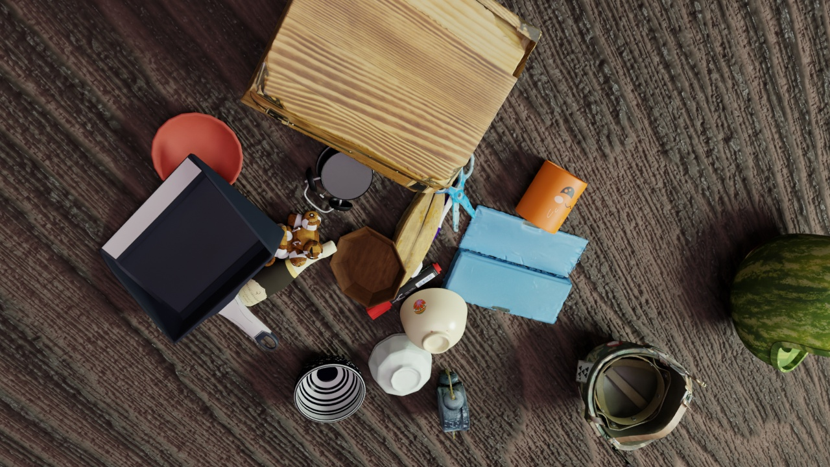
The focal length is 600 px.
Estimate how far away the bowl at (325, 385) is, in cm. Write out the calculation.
Edge pixels: (294, 389), (365, 389)
Real size parallel to the image plane ≈ 12.4 cm
Apparent size = 365 − 294 = 71 px
Distance from the camera = focal length × real size ÷ apparent size = 600 × 12.4 ÷ 71 = 104.8 cm
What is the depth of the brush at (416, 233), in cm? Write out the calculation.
Edge pixels: (439, 194), (399, 285)
Real size parallel to the image plane ≈ 16.2 cm
Apparent size = √((439 − 399)² + (285 − 194)²) = 99 px
Distance from the camera = focal length × real size ÷ apparent size = 600 × 16.2 ÷ 99 = 98.2 cm
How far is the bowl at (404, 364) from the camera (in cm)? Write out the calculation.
Edge pixels: (368, 364), (431, 364)
Real size parallel to the image plane ≈ 11.3 cm
Apparent size = 431 − 368 = 63 px
Distance from the camera = focal length × real size ÷ apparent size = 600 × 11.3 ÷ 63 = 107.6 cm
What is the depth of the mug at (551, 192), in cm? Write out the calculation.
Edge pixels: (567, 171), (533, 224)
Real size parallel to the image plane ≈ 10.5 cm
Apparent size = √((567 − 533)² + (224 − 171)²) = 63 px
Distance from the camera = focal length × real size ÷ apparent size = 600 × 10.5 ÷ 63 = 100.0 cm
